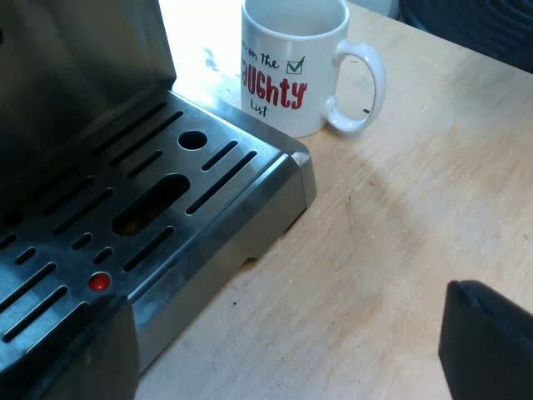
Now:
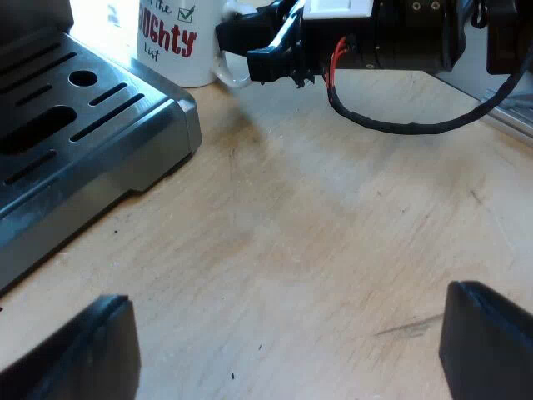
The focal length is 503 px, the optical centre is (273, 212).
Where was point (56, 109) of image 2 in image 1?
[168, 178]
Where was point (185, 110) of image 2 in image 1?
[300, 163]
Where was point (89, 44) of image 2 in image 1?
[194, 100]
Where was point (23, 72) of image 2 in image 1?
[133, 140]
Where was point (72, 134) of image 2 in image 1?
[187, 206]
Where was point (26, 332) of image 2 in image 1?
out of view
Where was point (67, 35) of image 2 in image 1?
[172, 92]
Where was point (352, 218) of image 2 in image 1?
[498, 271]
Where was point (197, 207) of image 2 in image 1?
[318, 269]
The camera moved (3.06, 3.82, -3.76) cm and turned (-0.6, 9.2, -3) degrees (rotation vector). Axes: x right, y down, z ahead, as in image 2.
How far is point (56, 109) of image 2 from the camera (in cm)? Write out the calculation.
In image 1: (168, 178)
Lens distortion: small
Without the rotation = (168, 178) rotated by (0.6, -9.2, 3) degrees = (82, 163)
Disparity in y = 163 - 109 = 54 px
Pixels from centre = 163 - 212 = -49 px
Depth = (focal length · move down - pixels from centre · move ahead) / disparity = (503 · 3.82 - (-49) · (-3.76)) / 54 = (1921.46 - 184.24) / 54 = 1737.22 / 54 = 32.2 cm
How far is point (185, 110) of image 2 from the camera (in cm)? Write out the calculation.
In image 1: (300, 163)
Lens distortion: small
Without the rotation = (300, 163) rotated by (0.6, -9.2, 3) degrees = (222, 157)
Disparity in y = 157 - 110 = 47 px
Pixels from centre = 157 - 212 = -55 px
Depth = (focal length · move down - pixels from centre · move ahead) / disparity = (503 · 3.82 - (-55) · (-3.76)) / 47 = (1921.46 - 206.8) / 47 = 1714.66 / 47 = 36.5 cm
